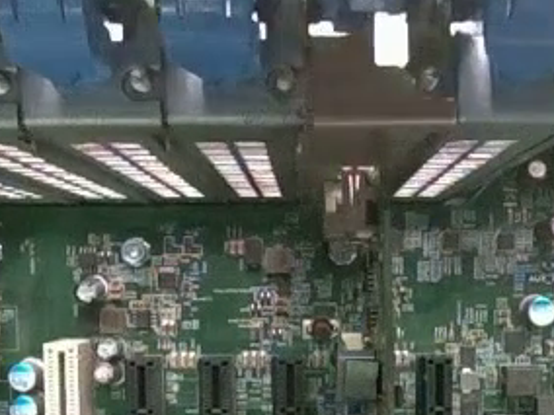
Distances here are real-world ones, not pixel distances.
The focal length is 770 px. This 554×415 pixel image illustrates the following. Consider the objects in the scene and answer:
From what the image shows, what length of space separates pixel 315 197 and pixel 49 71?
0.106 metres

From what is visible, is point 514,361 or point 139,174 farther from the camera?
point 514,361

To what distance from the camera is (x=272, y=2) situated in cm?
10.9

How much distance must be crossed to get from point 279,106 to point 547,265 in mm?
130

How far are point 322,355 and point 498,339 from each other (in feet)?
0.165

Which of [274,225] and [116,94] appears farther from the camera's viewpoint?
[274,225]

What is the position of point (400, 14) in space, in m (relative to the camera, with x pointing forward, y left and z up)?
(0.110, -0.017, 0.026)

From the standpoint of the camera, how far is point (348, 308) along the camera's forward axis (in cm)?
21.6

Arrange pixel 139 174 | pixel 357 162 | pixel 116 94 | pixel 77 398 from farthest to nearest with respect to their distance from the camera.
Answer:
pixel 77 398 > pixel 139 174 > pixel 357 162 > pixel 116 94

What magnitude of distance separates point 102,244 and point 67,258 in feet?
0.035

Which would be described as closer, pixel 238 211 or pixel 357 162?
pixel 357 162

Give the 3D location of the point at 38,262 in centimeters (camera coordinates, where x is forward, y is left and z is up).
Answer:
(22.1, 6.7, -1.6)

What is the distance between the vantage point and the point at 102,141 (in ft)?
0.418

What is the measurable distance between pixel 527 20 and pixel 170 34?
4.5cm

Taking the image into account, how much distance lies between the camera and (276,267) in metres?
0.216

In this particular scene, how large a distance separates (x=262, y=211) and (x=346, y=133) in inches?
4.12

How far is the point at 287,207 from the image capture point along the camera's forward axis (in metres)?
0.220

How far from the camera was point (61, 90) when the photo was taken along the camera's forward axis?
112 mm

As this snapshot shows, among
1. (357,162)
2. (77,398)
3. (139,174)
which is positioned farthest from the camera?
(77,398)

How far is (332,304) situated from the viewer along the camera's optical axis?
0.216 metres

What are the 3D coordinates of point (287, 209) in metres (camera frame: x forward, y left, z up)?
(0.219, -0.003, -0.001)

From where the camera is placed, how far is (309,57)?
11.3cm

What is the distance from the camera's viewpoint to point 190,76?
11.3cm
